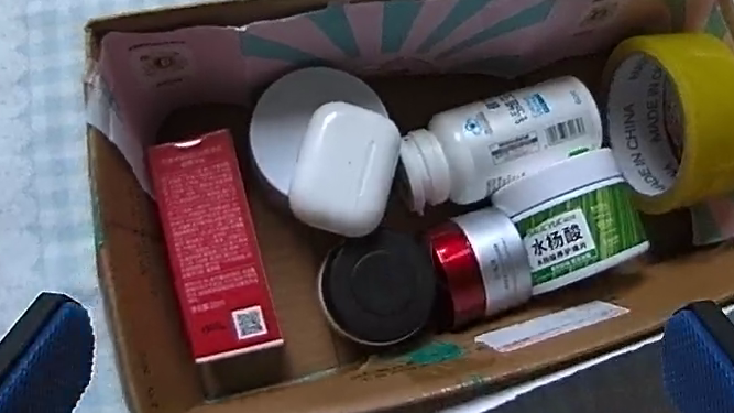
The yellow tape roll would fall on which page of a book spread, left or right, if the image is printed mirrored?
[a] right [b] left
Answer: b
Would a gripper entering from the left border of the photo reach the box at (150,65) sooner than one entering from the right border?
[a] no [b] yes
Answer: b
